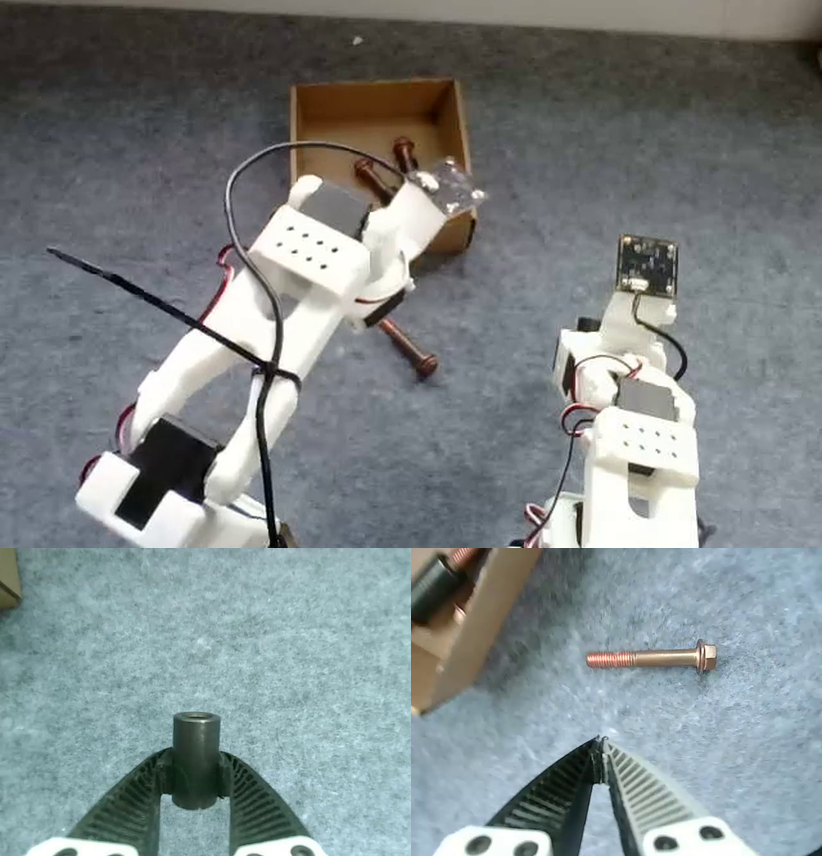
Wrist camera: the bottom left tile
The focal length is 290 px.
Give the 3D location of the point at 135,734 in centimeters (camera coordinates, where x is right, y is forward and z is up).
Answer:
(-4.1, 15.5, -1.7)

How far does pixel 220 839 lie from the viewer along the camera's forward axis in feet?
0.491

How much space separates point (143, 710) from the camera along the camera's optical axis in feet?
0.514

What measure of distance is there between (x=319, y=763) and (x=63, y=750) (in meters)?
0.136

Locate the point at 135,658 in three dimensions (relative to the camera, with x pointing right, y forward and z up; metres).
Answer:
(-0.043, 0.161, 0.025)

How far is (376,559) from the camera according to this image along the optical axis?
0.172 m

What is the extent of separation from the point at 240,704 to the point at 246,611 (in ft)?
0.177

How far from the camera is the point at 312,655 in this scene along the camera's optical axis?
16.3cm

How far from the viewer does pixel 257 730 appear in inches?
6.17

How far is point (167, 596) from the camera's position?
0.544 feet

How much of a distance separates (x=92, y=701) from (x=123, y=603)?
5.8 centimetres

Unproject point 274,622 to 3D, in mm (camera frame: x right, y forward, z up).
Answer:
(35, 165, 46)

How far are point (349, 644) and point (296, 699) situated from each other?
0.045 metres

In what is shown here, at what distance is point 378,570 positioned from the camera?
0.171 m

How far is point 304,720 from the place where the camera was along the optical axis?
15.8 centimetres

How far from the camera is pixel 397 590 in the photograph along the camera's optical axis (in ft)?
0.554

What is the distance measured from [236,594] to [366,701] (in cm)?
9.4

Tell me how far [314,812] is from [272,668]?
3.13 inches
